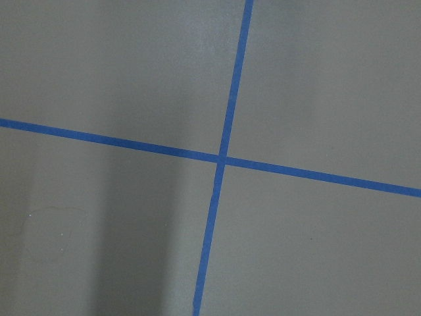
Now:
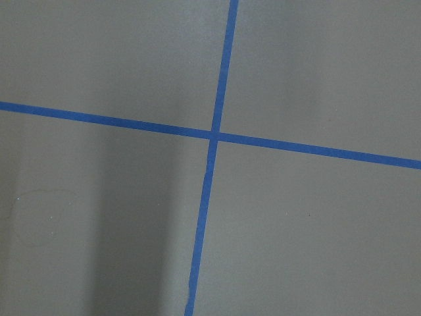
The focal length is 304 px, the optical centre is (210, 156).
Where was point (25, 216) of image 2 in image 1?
[35, 233]
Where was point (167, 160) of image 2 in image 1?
[175, 182]
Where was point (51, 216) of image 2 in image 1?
[61, 234]
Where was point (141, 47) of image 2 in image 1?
[153, 73]
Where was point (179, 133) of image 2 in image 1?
[187, 157]
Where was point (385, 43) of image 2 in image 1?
[387, 75]
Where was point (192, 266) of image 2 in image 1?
[196, 286]
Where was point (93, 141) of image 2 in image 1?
[104, 161]
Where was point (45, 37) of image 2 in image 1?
[61, 60]
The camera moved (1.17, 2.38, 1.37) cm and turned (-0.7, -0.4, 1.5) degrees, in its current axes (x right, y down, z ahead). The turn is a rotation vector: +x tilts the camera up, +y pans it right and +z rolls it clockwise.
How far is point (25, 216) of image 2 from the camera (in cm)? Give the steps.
In image 1: (35, 233)
Lens distortion: small
Corrected for the turn = (35, 233) rotated by (0.7, 0.4, -1.5) degrees = (40, 233)
Disparity in y = 233 − 216 = 17 px
Pixels from centre = 233 − 156 = 77 px
Depth = (focal length × move down − pixels from centre × move ahead) ÷ disparity = (304 × 2.38 − 77 × 1.37) ÷ 17 = (723.52 − 105.49) ÷ 17 = 618.03 ÷ 17 = 36.4 cm
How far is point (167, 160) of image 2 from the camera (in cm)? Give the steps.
In image 1: (175, 182)
Lens distortion: small
Corrected for the turn = (175, 182) rotated by (0.7, 0.4, -1.5) degrees = (178, 179)
Disparity in y = 179 − 160 = 19 px
Pixels from centre = 179 − 156 = 23 px
Depth = (focal length × move down − pixels from centre × move ahead) ÷ disparity = (304 × 2.38 − 23 × 1.37) ÷ 19 = (723.52 − 31.51) ÷ 19 = 692.01 ÷ 19 = 36.4 cm
